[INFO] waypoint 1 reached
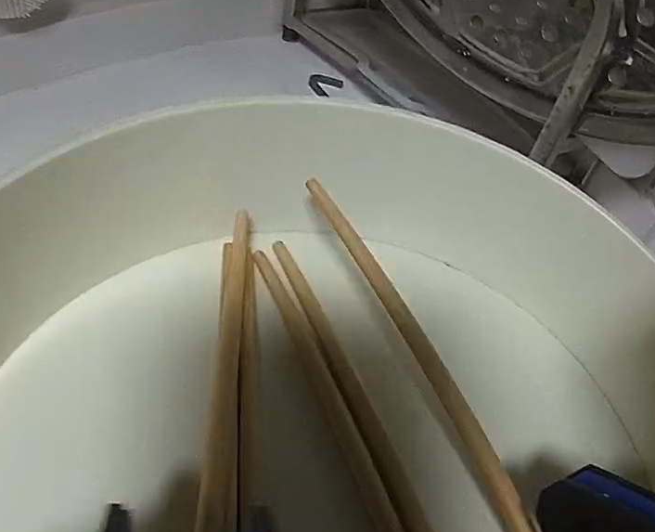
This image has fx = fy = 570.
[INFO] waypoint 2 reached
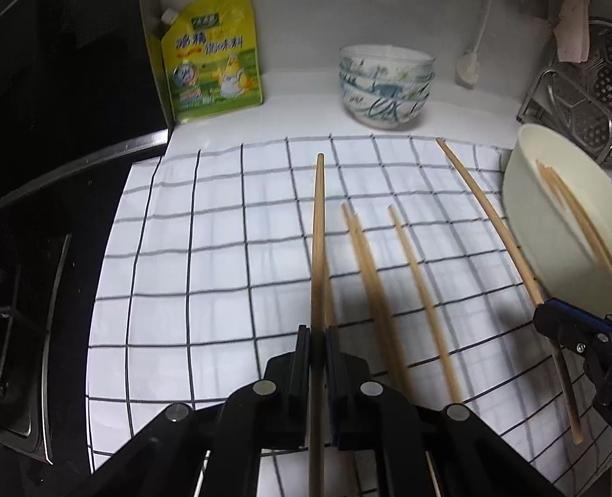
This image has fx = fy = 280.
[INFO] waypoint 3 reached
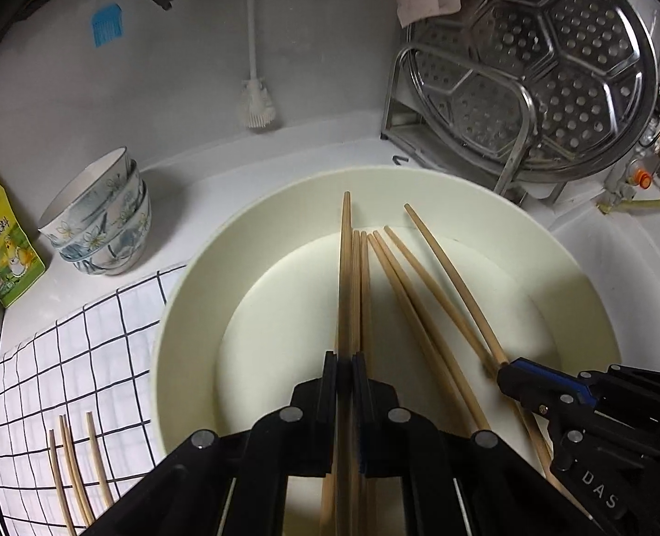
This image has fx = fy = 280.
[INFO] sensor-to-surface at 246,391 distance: 6.2in.
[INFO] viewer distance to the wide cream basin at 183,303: 5.4in.
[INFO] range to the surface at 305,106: 13.0in.
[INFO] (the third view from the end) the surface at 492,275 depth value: 9.1in.
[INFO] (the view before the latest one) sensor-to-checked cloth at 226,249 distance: 8.5in.
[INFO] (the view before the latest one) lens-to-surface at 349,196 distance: 10.0in.
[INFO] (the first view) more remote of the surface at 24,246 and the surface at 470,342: The surface at 470,342.
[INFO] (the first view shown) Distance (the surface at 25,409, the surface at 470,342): 6.3in.
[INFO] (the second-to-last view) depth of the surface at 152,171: 10.0in.
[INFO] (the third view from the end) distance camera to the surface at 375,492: 6.3in.
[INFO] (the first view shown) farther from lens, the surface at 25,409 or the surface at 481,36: The surface at 481,36.
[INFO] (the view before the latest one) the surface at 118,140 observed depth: 11.6in.
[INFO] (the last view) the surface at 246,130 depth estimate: 12.5in.
